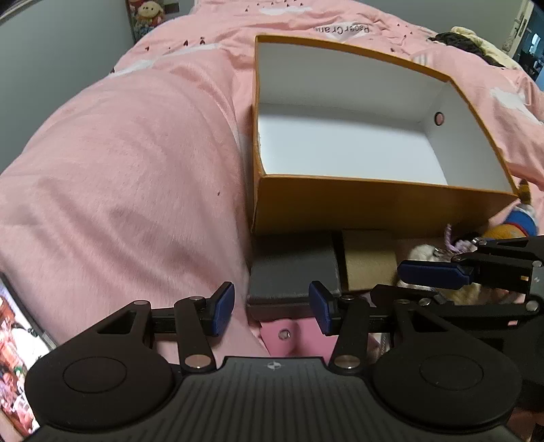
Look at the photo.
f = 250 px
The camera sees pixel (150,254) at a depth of 13.8 centimetres.
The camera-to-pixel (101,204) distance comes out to 12.4 centimetres.
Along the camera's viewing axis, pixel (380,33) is 55.3 centimetres out.
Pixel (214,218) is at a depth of 19.9 centimetres.
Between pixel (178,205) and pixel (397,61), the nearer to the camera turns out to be pixel (178,205).
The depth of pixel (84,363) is 4.7 centimetres.
